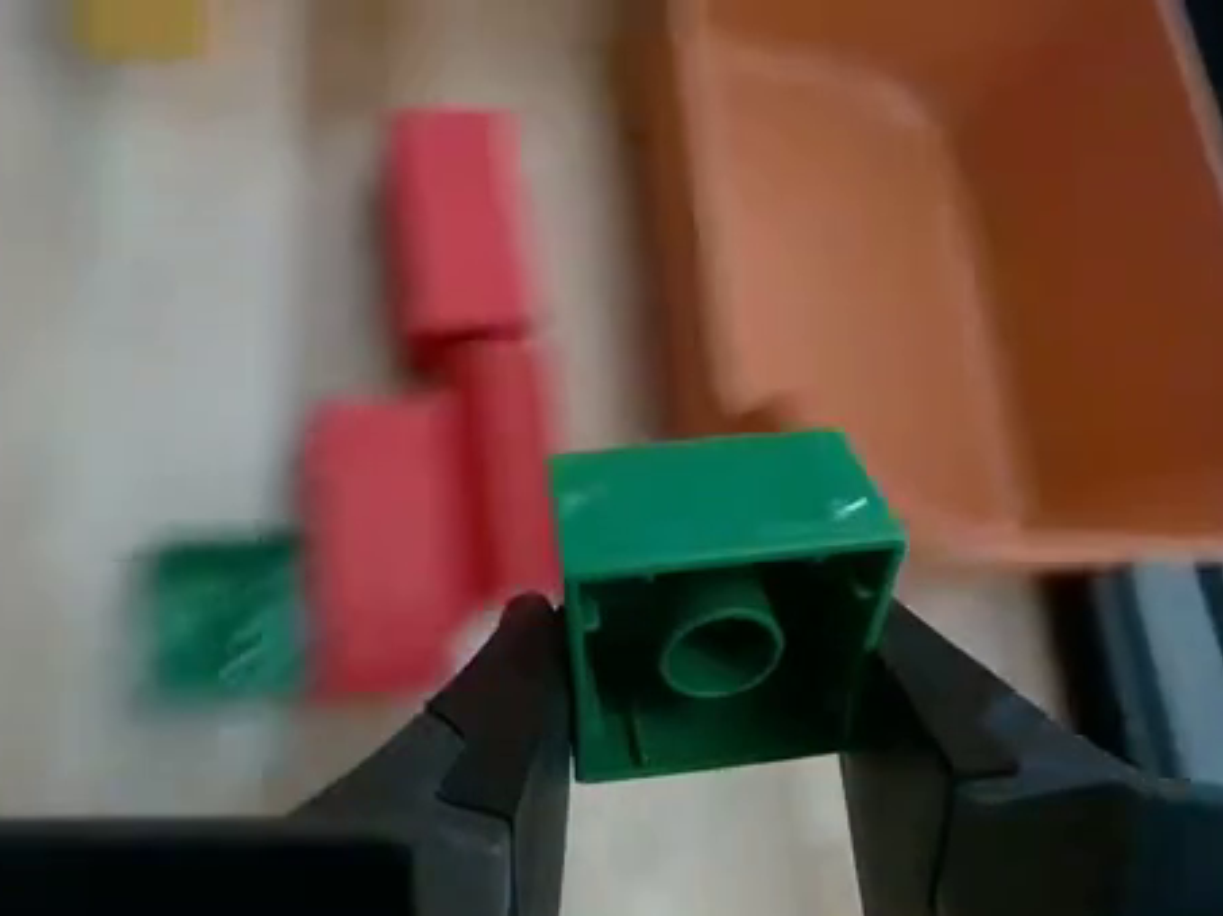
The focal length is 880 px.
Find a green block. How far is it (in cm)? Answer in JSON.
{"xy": [722, 606], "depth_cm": 8.1}
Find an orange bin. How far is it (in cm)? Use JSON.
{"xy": [970, 271], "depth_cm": 29.2}
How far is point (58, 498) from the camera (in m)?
0.19
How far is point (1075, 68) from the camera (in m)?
0.27
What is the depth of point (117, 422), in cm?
19.6
